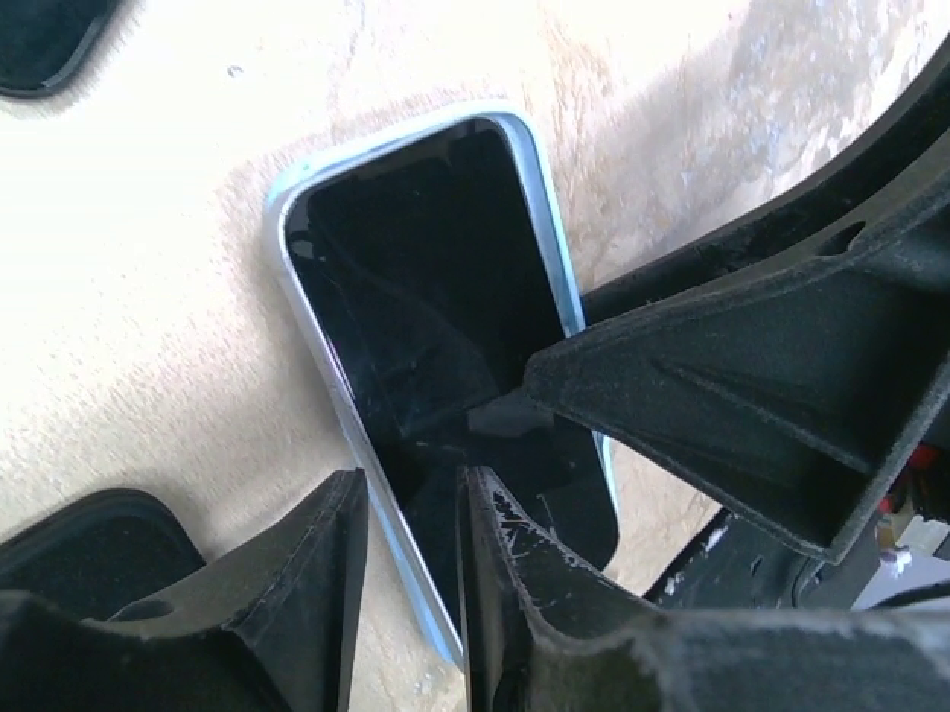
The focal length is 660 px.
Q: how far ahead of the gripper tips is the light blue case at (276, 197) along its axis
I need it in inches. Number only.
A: 1.7
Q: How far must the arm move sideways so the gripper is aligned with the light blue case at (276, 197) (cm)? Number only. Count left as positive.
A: 3.0
